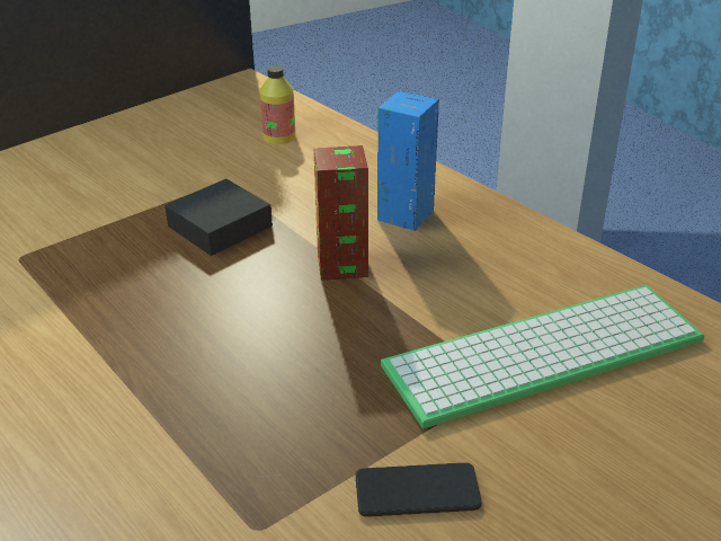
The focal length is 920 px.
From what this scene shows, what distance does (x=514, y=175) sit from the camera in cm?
285.7

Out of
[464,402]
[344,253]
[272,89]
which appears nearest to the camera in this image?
[464,402]

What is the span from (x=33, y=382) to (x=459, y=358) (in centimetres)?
56.8

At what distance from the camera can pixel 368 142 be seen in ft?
5.82

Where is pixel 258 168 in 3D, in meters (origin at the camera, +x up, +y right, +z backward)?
(0.188, -0.188, -1.691)

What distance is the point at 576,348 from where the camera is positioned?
1.24 metres

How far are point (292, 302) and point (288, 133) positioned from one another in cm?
51.2

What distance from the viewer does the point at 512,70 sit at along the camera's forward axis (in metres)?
2.69

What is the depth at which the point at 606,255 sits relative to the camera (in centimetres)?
145.6

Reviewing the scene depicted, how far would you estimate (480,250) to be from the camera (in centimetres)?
146.8

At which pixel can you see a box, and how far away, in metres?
(341, 212), 1.336 metres

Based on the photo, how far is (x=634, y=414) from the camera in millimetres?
1165

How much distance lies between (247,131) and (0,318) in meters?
0.66

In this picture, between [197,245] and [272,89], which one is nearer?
[197,245]

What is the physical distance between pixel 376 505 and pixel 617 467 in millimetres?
295

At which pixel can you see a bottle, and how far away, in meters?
[277,107], 1.724 meters

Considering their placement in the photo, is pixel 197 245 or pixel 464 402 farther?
pixel 197 245

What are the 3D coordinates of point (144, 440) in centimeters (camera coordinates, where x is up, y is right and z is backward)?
(-20.9, -26.6, -113.2)

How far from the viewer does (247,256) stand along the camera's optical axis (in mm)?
1457
